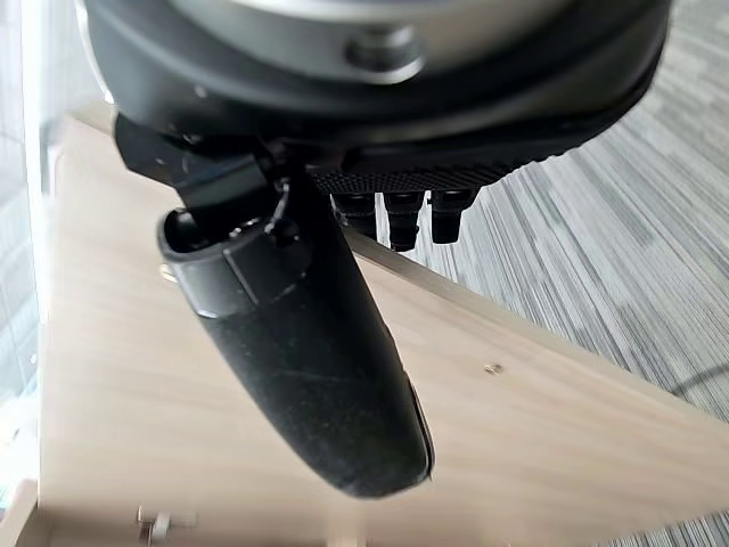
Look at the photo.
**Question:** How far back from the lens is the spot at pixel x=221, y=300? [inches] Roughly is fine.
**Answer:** 2 in

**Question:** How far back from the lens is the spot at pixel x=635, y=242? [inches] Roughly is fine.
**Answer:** 26 in

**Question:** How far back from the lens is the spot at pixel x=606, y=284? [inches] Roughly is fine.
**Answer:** 26 in

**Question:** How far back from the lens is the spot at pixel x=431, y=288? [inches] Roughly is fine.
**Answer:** 4 in

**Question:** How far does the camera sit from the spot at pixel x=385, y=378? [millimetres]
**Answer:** 63 mm

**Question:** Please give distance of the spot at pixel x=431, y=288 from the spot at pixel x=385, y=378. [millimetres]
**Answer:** 54 mm

